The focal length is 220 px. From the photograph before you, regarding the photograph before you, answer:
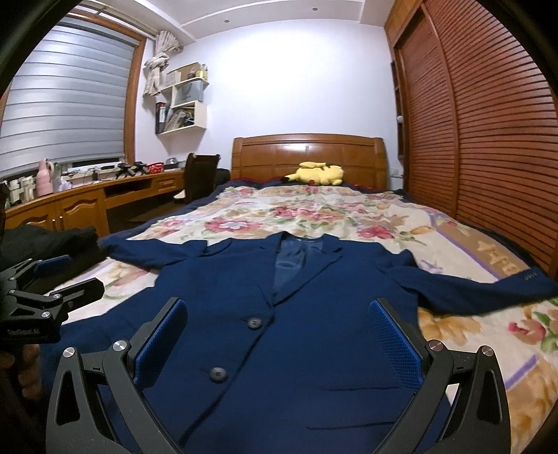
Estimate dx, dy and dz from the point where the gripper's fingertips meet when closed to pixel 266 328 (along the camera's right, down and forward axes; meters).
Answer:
(-0.014, 0.080, 0.138)

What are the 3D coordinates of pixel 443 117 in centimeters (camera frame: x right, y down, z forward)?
(83.3, -60.6, 72.7)

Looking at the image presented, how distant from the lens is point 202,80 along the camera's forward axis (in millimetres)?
1743

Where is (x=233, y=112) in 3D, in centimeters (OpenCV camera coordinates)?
(-43.0, -125.1, 190.3)

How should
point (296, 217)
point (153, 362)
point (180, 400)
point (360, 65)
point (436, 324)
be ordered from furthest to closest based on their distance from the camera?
point (360, 65)
point (296, 217)
point (436, 324)
point (180, 400)
point (153, 362)

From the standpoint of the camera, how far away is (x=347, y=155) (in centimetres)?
181.2

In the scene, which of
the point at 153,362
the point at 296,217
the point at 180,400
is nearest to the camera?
the point at 153,362

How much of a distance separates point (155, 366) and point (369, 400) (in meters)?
0.178

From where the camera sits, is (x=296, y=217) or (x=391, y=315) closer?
(x=391, y=315)

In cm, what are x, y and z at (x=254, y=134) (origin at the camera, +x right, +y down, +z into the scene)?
(-21.5, -98.9, 192.9)

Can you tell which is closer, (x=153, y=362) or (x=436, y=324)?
(x=153, y=362)

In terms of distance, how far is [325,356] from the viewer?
0.212 meters

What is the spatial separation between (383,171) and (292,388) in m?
2.009

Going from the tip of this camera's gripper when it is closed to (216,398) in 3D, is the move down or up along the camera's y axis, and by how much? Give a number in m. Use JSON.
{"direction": "down", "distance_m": 0.116}

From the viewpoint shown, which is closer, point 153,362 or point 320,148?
point 153,362

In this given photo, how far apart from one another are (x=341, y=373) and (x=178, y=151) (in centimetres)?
242.7

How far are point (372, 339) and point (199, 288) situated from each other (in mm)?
288

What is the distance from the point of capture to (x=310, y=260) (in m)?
0.460

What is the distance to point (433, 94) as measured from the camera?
0.750 metres

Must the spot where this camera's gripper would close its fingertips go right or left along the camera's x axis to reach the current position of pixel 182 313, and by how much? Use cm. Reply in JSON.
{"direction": "left", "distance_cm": 5.1}

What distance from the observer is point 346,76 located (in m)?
1.649

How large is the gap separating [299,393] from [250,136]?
2.115 m

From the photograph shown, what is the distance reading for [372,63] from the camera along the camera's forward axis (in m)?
1.537

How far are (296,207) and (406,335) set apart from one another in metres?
0.863

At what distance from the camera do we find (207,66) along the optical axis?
5.867ft

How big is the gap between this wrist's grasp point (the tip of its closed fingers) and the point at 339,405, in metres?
0.121

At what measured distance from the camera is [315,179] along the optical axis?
1.576 meters
